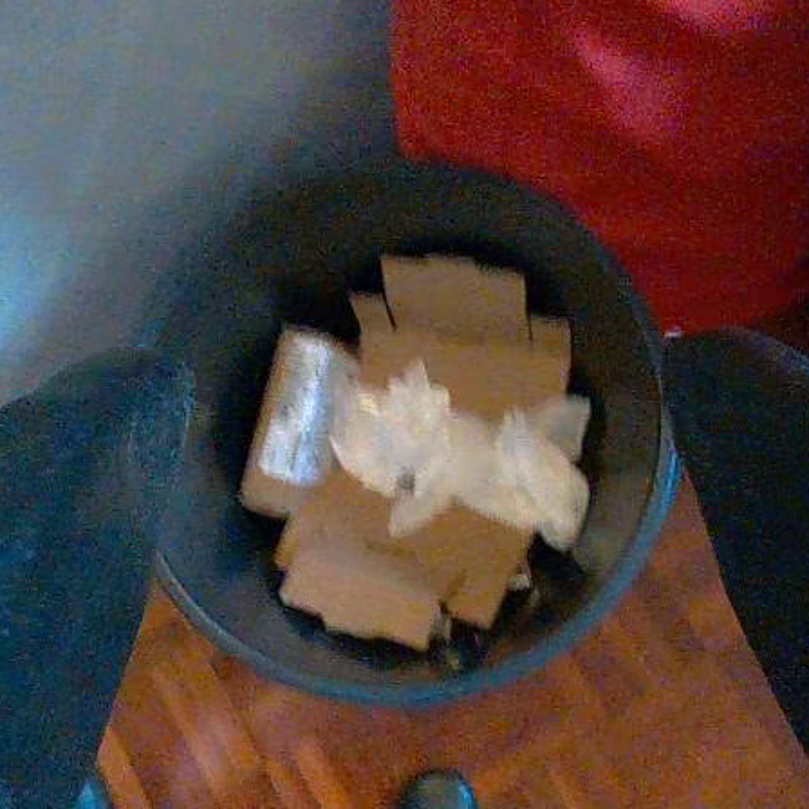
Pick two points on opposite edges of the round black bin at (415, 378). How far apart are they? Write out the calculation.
Real size ≈ 29.2 cm
Endpoints: (412, 164), (422, 702)
Size in pixels = √((422 - 412)² + (702 - 164)²) = 538 px
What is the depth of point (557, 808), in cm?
60.0
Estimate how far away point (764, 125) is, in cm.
40.3
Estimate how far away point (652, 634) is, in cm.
61.9
